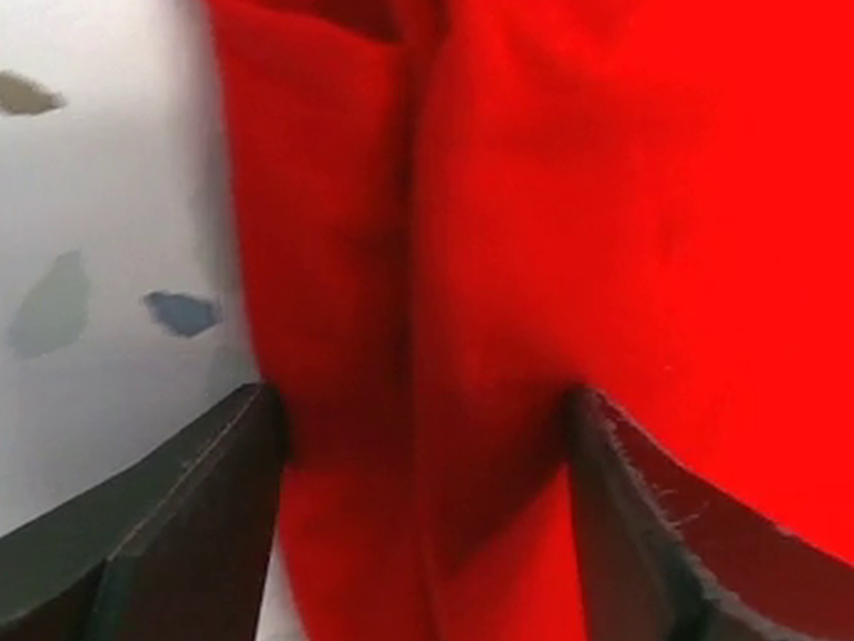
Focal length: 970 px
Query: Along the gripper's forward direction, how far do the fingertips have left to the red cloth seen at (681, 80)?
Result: 2.6 centimeters
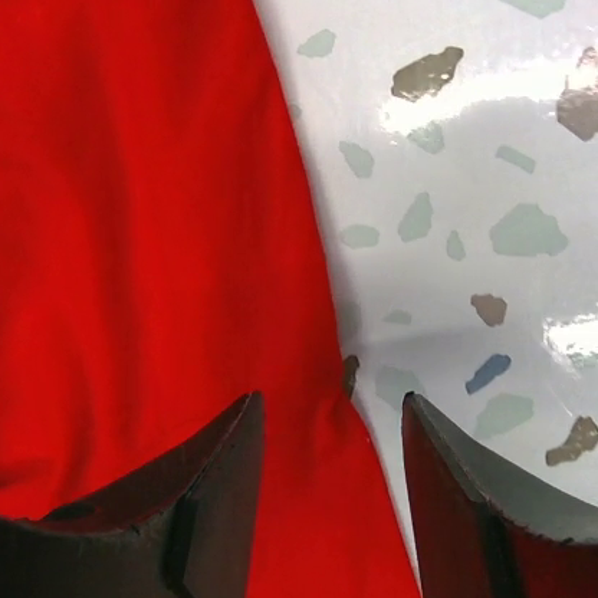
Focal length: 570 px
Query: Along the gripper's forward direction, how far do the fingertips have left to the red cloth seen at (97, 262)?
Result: 5.3 centimeters
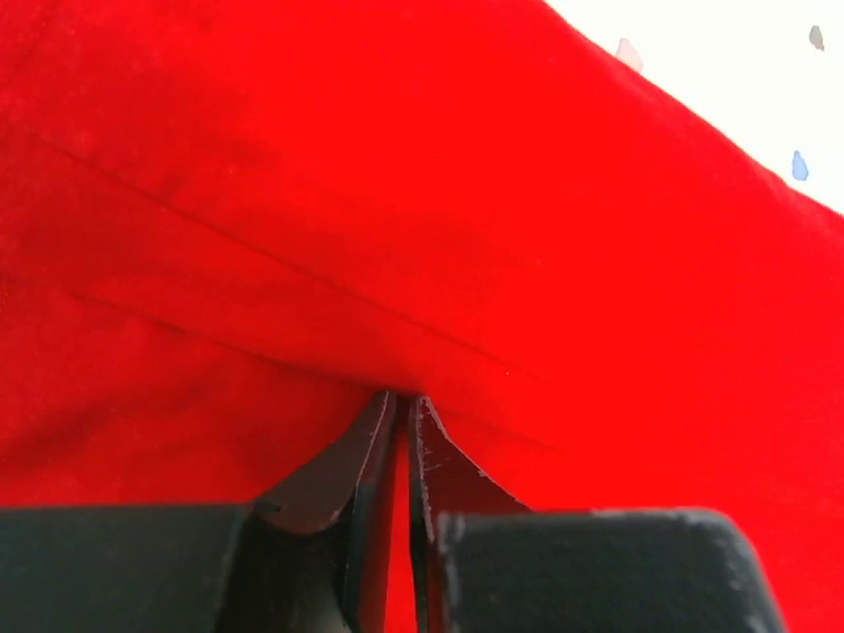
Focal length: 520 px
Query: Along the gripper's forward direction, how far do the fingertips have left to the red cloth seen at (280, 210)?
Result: 2.1 centimeters
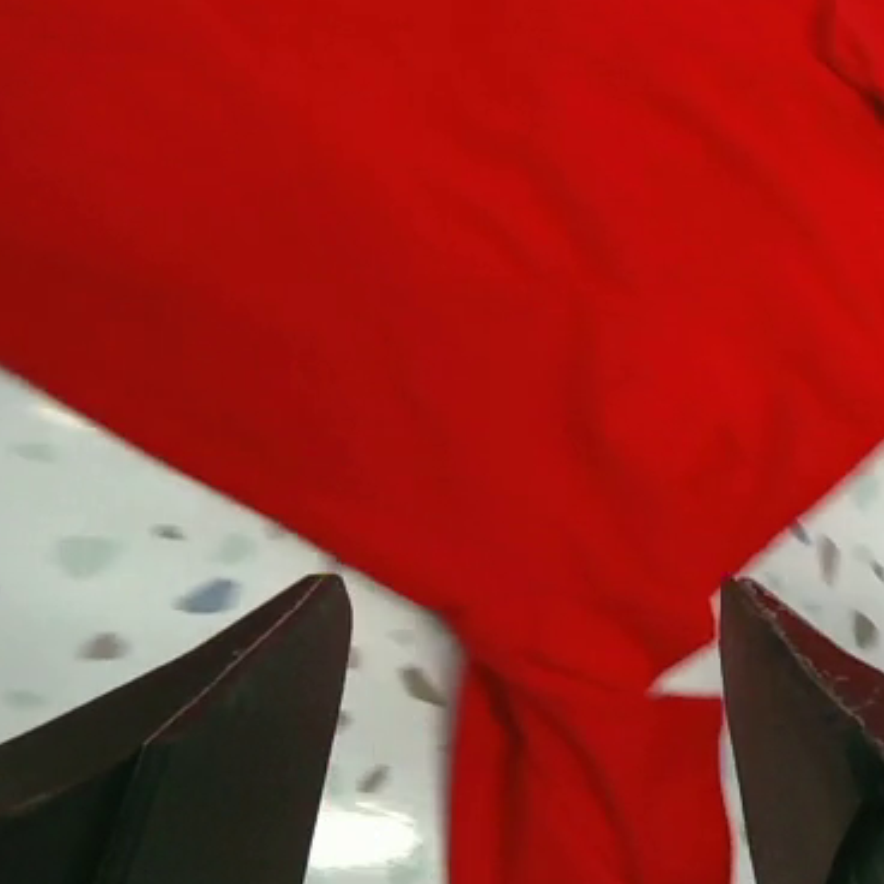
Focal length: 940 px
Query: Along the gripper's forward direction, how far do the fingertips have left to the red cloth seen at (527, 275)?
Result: 17.6 centimeters
